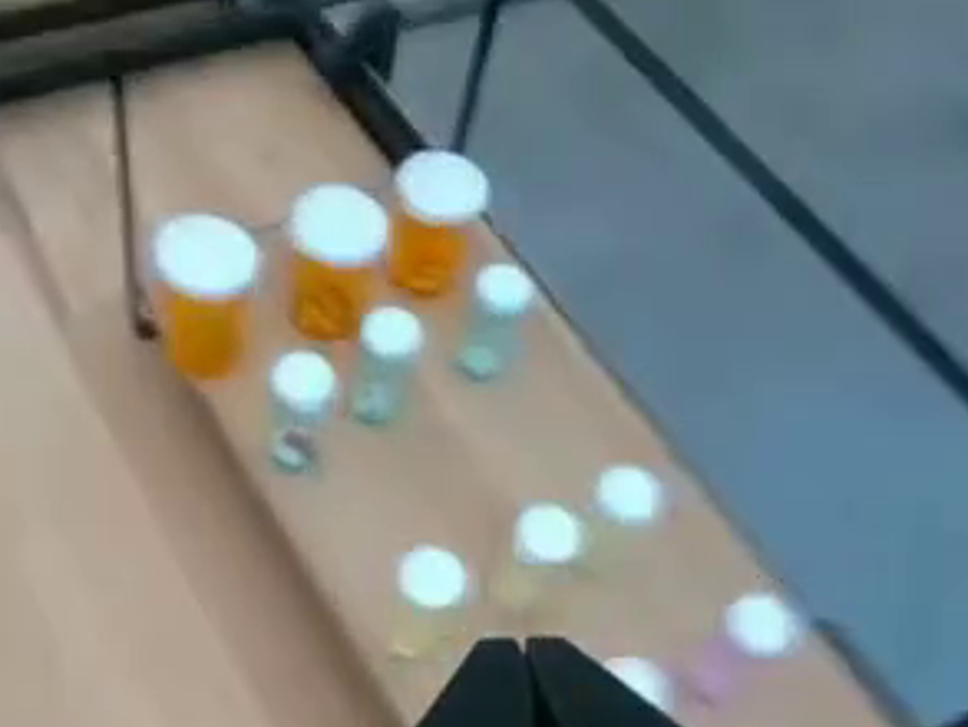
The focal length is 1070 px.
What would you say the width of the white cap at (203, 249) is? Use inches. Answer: A gripper closing on the white cap at (203, 249) needs an opening of about 1.8 in.
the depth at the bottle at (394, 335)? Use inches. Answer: The camera is separated from the bottle at (394, 335) by 19.0 in.
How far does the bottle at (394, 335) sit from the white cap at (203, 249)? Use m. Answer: The actual distance between the white cap at (203, 249) and the bottle at (394, 335) is close to 0.095 m.
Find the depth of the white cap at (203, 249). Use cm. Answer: The white cap at (203, 249) sits 48.2 cm from the camera.
